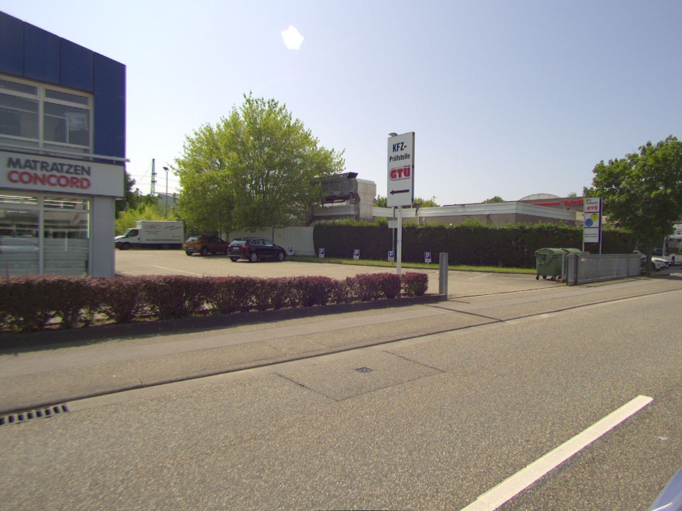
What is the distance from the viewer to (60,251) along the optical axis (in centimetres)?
1273

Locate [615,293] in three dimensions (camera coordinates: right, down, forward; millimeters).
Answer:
(9656, 1292, 14457)

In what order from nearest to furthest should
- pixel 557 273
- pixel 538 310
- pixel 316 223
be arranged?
1. pixel 538 310
2. pixel 557 273
3. pixel 316 223

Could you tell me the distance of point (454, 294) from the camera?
41.1ft

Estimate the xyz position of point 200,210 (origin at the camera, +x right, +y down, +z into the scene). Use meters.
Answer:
(-10.79, -3.34, 33.26)

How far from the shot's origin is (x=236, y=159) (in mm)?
32407

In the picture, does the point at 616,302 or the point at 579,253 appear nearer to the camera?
the point at 616,302

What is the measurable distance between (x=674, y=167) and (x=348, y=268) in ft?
63.0

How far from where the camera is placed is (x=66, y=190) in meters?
12.4

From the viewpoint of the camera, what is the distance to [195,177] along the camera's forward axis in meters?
32.1

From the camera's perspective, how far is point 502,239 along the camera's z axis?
26334 mm

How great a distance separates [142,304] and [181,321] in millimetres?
690

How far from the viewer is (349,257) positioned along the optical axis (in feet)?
104

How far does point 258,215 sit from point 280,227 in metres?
3.46

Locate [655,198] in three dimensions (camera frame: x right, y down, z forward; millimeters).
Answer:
(17833, -3094, 23101)

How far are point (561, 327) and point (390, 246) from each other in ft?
71.8

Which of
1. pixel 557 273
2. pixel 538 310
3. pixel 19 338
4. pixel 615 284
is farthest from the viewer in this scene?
pixel 557 273

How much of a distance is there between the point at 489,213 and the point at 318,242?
13101 mm

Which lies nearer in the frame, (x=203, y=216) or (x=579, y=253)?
(x=579, y=253)

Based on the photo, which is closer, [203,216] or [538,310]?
[538,310]

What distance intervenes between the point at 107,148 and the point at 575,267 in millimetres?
17709

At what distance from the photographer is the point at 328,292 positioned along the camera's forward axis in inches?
366

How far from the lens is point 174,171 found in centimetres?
3765
